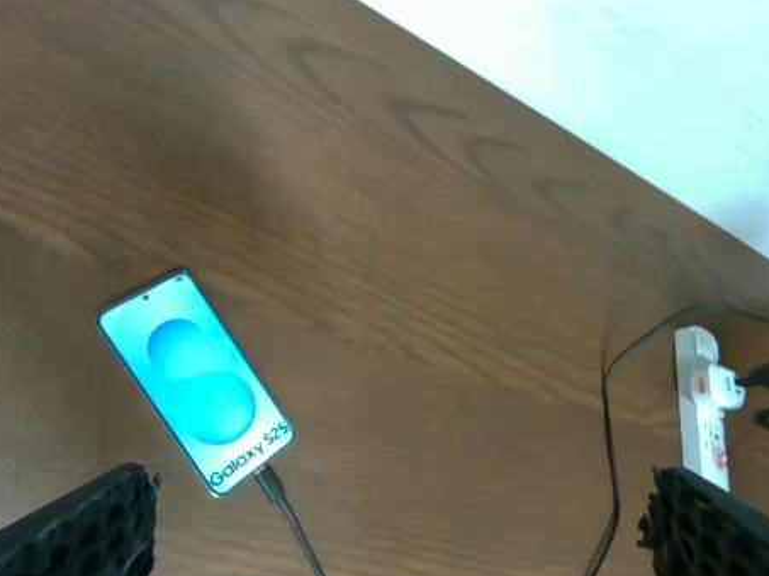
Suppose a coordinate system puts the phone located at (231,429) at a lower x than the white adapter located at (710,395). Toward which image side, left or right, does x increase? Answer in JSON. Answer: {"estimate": "right"}
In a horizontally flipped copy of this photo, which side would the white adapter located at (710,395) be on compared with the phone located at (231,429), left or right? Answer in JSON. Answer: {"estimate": "left"}
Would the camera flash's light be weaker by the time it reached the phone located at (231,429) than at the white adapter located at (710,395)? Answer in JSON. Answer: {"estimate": "no"}
